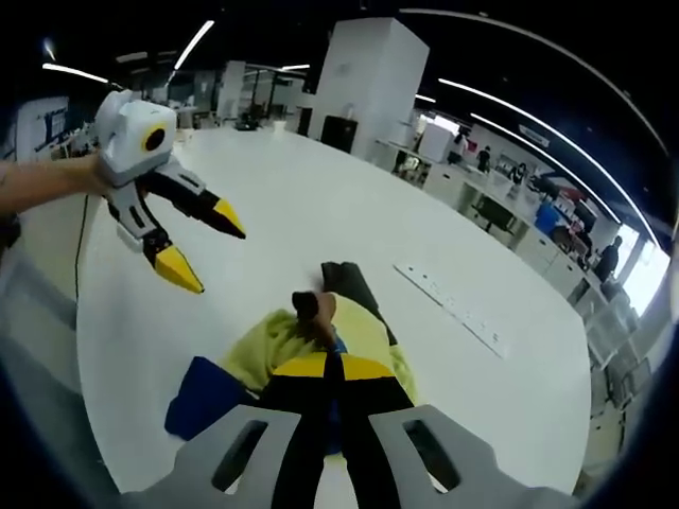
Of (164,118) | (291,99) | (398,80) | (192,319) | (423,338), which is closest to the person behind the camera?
(164,118)

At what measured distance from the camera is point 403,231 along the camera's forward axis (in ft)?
1.87

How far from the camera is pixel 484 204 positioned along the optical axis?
2469 millimetres

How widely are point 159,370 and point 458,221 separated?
93.9cm

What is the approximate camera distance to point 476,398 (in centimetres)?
23.0

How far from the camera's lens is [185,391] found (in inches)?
5.57

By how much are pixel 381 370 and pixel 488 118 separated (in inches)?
281.20

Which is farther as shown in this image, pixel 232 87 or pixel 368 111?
pixel 232 87

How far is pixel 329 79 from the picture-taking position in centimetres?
247.9

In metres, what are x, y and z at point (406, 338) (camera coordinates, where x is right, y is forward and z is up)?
(0.106, 0.305, -0.123)

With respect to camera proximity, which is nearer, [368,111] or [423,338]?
[423,338]

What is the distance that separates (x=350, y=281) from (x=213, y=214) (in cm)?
21.0

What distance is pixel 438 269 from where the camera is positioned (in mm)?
467

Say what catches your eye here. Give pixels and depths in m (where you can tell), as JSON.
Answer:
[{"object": "table", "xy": [265, 202], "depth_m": 0.535}, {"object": "garment", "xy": [361, 325]}, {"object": "long pale strip", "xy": [455, 301], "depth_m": 0.395}]

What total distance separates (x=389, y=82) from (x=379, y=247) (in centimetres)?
288.2

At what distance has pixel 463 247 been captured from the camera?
0.59 metres

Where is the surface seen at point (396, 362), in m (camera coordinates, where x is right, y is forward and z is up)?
(0.074, 0.245, -0.130)

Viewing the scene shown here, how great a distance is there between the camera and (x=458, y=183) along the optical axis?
190.9 centimetres
